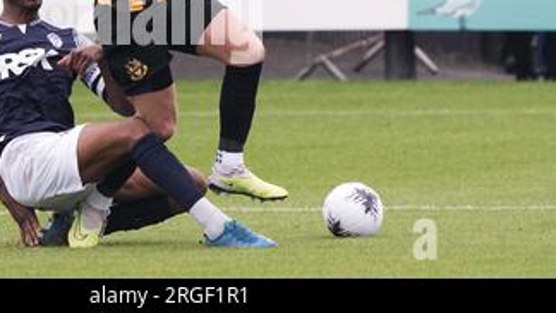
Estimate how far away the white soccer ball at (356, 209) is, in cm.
1030.5
